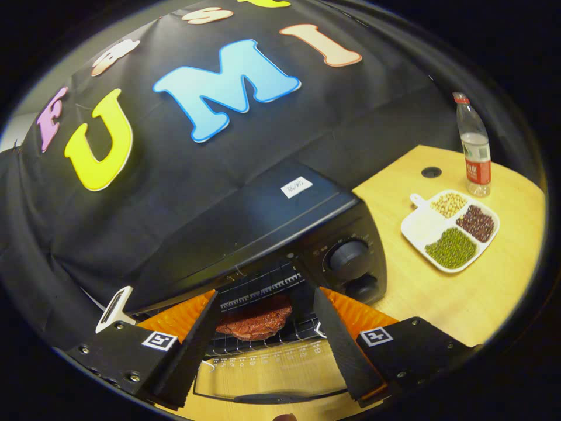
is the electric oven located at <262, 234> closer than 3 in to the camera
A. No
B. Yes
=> A
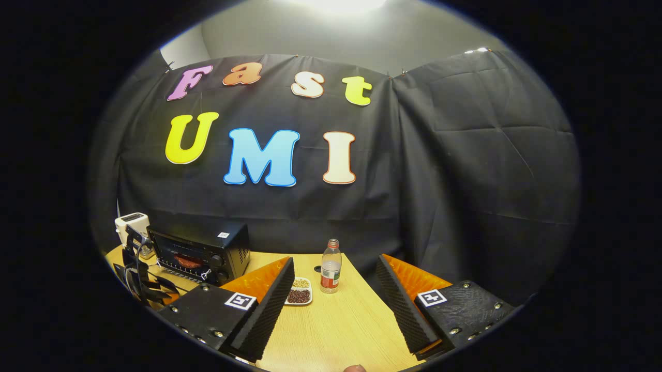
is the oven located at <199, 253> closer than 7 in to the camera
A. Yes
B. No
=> B
